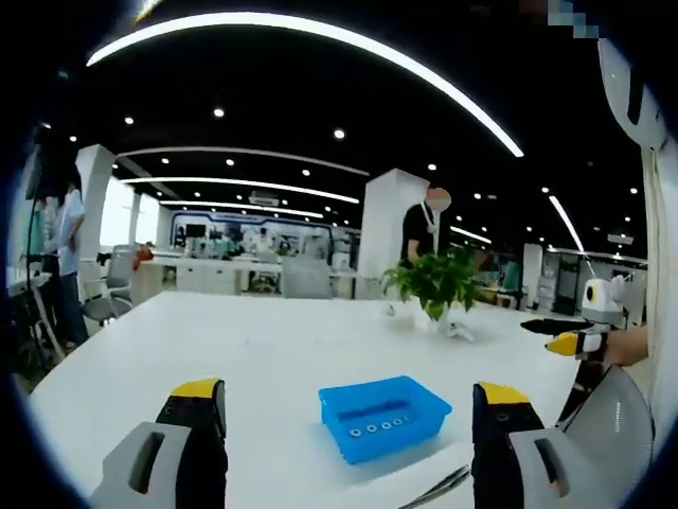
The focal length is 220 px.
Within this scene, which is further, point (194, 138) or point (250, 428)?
point (194, 138)

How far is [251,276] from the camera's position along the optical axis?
162.02 inches

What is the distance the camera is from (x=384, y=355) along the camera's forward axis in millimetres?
566

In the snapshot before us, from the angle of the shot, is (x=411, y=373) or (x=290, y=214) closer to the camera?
(x=411, y=373)

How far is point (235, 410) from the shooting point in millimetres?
270

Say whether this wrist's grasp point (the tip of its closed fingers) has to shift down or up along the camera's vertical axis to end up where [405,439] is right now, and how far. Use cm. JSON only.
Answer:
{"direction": "down", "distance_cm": 16.0}

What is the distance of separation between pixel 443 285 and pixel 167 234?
242.43 inches

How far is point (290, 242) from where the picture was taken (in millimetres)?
4821

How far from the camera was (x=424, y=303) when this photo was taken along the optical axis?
773mm

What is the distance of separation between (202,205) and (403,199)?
4.452 metres

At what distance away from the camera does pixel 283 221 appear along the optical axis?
483.7 cm

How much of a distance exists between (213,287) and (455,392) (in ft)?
8.405

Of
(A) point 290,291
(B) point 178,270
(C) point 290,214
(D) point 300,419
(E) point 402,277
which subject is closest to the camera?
(D) point 300,419

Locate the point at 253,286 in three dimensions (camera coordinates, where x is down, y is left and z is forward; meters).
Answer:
(0.228, 1.903, 4.088)

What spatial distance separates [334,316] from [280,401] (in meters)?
0.584

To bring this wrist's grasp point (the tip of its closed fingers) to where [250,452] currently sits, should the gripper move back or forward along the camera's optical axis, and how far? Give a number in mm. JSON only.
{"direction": "forward", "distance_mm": 81}

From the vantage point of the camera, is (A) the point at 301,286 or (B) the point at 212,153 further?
(B) the point at 212,153

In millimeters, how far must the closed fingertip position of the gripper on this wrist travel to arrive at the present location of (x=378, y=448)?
188

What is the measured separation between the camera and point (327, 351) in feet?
1.843

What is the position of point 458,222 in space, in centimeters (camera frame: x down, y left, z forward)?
(-117.6, -237.6, 448.0)

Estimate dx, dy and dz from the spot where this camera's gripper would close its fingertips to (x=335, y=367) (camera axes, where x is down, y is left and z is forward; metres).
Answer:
(0.152, 0.040, 0.365)

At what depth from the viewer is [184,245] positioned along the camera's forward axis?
162.02 inches

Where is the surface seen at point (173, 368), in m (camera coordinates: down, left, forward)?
(0.189, 0.360, 0.317)

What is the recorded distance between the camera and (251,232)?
15.132ft

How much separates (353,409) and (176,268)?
263.3cm

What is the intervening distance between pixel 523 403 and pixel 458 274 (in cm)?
71.3

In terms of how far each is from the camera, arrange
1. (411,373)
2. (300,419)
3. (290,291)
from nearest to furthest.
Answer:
(300,419), (411,373), (290,291)
